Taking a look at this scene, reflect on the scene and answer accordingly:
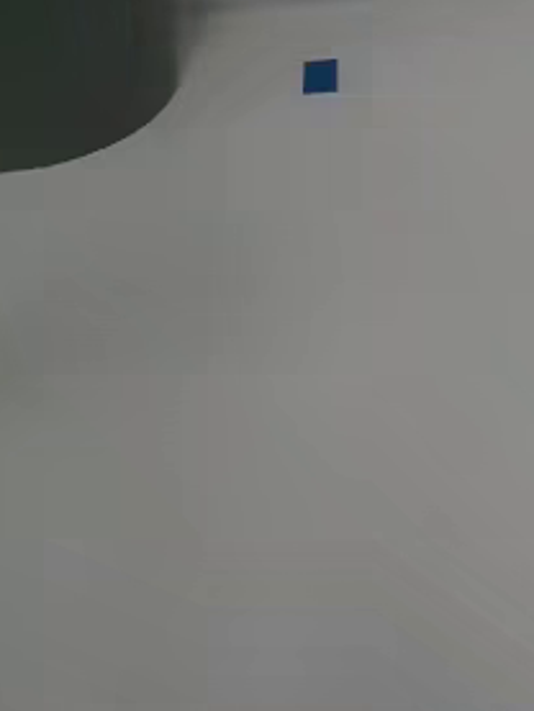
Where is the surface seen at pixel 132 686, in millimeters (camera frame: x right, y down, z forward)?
(-37, 91, 297)

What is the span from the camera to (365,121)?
1.660 feet

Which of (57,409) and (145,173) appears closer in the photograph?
(57,409)

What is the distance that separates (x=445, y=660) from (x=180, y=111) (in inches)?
13.35

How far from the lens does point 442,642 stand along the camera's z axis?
29.5 centimetres

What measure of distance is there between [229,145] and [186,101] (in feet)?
0.18

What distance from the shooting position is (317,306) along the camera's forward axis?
1.333 ft

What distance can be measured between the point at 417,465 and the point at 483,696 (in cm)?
8.2

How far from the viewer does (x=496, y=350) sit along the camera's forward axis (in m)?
0.38

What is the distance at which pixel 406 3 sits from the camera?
1.992 feet

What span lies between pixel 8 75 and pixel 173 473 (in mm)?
222

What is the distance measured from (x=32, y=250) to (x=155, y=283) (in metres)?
0.07

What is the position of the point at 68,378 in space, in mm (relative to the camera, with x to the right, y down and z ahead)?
(-75, 8, 392)

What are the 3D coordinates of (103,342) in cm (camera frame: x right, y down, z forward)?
(-6.4, -0.6, 40.5)

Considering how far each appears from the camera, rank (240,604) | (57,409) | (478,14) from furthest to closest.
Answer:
(478,14) → (57,409) → (240,604)

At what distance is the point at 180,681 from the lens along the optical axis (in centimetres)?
29.7

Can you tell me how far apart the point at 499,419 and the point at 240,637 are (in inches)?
4.56

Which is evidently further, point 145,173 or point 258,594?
point 145,173

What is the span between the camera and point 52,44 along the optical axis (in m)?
0.46

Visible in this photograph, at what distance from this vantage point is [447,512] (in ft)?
1.07

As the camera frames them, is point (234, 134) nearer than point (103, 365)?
No

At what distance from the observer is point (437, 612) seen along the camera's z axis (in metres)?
0.30

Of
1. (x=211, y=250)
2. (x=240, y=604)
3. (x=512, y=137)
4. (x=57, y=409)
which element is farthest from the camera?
(x=512, y=137)
